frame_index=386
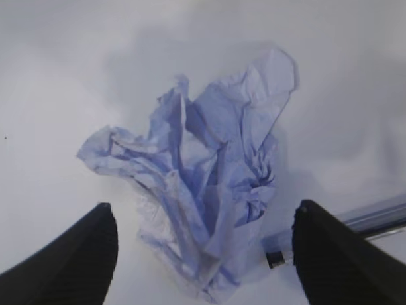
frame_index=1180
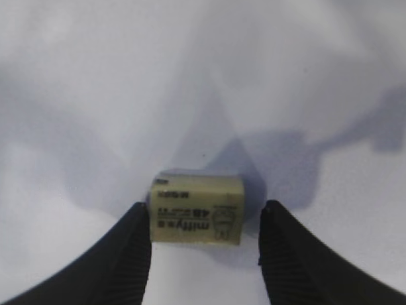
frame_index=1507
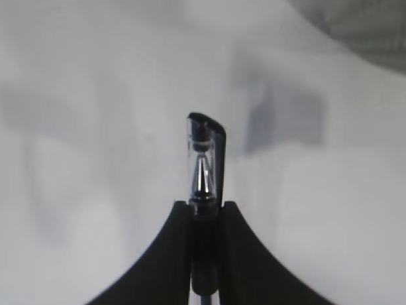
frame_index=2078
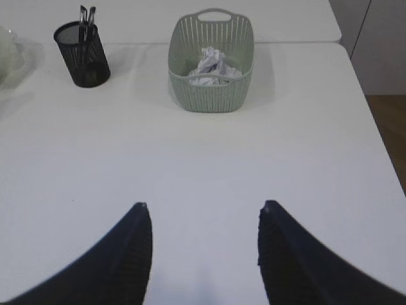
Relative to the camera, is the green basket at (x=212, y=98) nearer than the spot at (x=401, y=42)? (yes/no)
Yes.

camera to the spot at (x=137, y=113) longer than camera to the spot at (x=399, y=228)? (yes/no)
Yes.

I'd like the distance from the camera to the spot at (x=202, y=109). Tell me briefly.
Around 605mm.

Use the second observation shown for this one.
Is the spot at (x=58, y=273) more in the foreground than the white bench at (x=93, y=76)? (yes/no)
Yes.

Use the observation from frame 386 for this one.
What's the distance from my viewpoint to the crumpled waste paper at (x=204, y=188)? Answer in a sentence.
I'd say 125mm.

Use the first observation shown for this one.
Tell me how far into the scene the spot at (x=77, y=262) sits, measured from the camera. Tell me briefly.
88mm.

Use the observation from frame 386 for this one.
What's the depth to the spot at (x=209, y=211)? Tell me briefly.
Roughly 123mm from the viewpoint.

